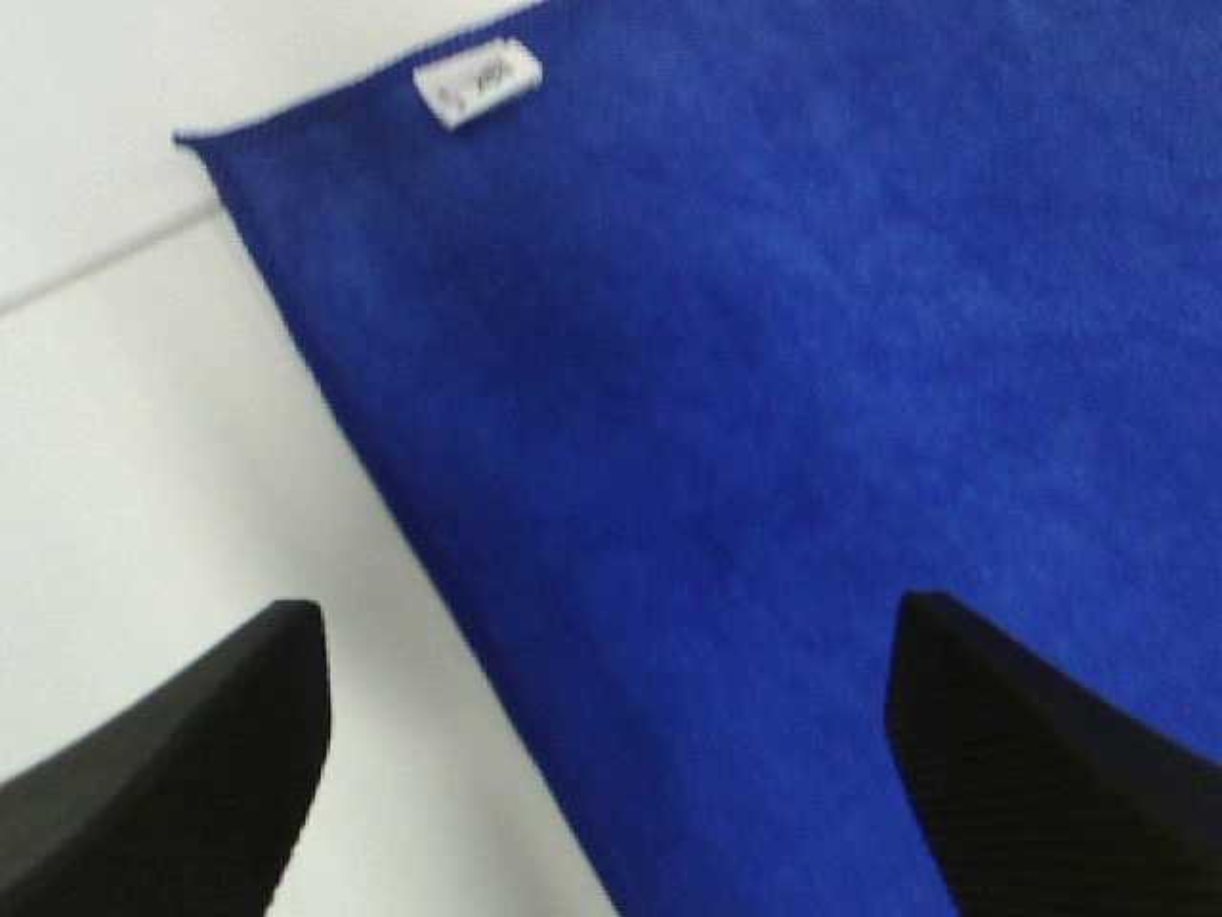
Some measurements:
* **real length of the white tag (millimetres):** 30
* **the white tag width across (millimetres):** 16
